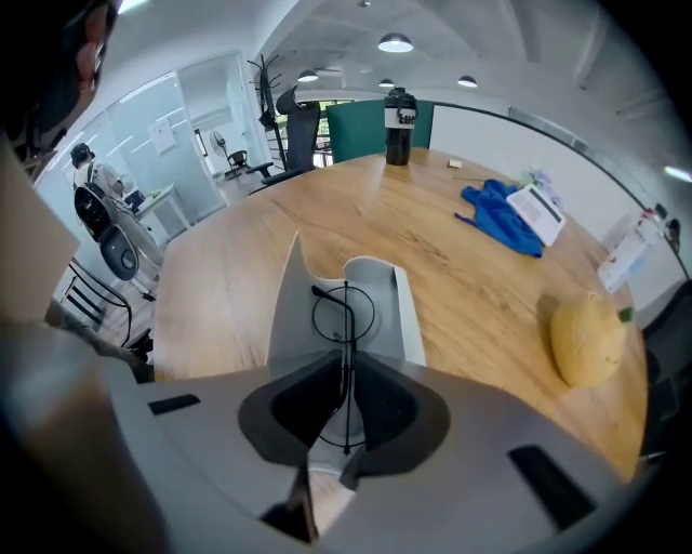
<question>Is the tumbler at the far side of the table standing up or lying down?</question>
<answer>The tumbler is standing upright.</answer>
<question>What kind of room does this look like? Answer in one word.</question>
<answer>Office</answer>
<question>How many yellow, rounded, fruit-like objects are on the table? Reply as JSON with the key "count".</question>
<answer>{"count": 1}</answer>
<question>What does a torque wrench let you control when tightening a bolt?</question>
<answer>How much turning force is applied</answer>
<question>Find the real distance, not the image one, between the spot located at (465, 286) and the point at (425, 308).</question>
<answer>Around 5.8 cm, point to point.</answer>
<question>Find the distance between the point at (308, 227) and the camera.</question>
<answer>Close to 23.4 cm.</answer>
